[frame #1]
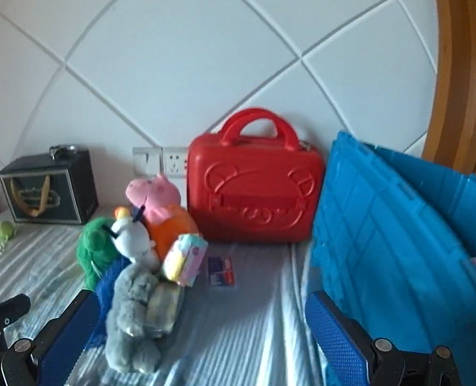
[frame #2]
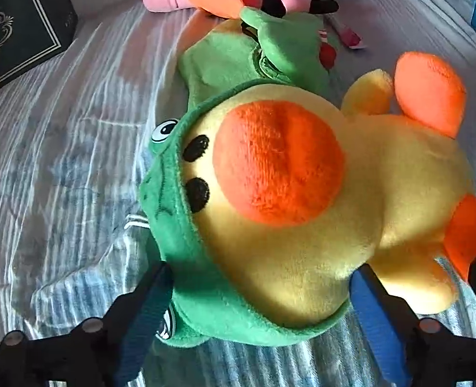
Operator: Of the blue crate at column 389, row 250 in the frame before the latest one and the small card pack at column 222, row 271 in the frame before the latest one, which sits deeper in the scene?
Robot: The small card pack
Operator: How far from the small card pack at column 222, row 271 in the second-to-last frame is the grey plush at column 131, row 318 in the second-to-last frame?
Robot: About 7.9 inches
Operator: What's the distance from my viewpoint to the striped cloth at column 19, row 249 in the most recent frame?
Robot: About 7.4 inches
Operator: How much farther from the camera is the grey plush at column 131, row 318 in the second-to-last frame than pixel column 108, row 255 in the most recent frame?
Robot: 4.6 inches
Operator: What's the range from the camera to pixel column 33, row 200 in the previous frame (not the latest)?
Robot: About 20.0 inches
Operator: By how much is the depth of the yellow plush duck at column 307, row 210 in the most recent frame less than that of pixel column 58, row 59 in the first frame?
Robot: 14.0 inches
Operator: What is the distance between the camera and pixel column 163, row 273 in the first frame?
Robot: About 15.1 inches
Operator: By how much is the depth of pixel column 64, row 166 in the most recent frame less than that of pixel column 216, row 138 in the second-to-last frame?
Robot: 11.0 inches
